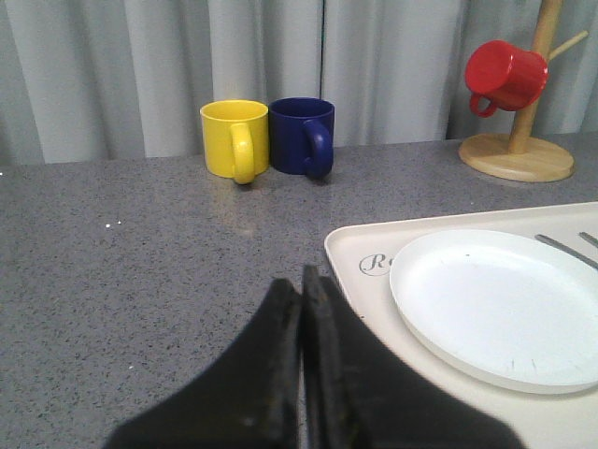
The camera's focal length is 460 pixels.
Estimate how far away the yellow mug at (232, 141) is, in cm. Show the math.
True size ≈ 8.4 cm
Edge pixels: (204, 142), (268, 140)
Apparent size = sqrt((268 - 204)^2 + (142 - 140)^2) = 64 px
Distance from the camera = focal length * true size / apparent size = 460 * 8.4 / 64 = 60.4 cm
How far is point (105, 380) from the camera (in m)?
0.322
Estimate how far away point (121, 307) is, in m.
0.386
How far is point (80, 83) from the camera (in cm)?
61.0
